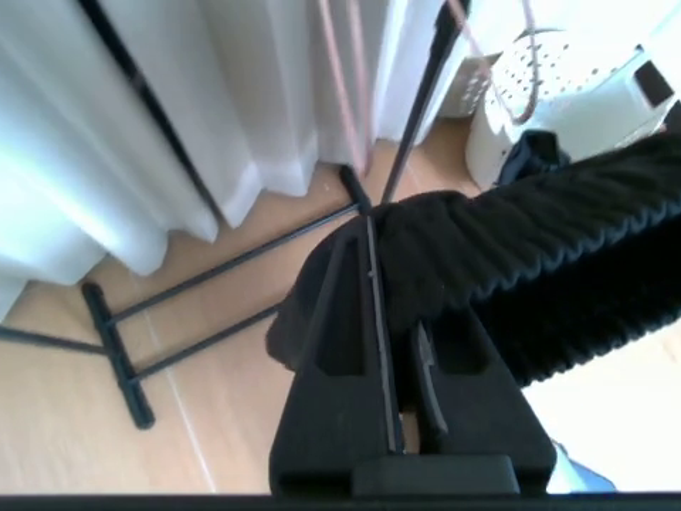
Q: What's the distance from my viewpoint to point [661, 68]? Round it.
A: 142 centimeters from the camera.
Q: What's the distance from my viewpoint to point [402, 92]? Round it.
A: 116 centimeters from the camera.
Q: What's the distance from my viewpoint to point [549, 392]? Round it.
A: 124 centimeters from the camera.
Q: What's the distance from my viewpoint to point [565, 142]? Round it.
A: 139 centimeters from the camera.
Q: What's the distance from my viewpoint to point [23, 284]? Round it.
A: 121 centimeters from the camera.
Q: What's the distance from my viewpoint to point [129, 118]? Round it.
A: 71 centimeters from the camera.
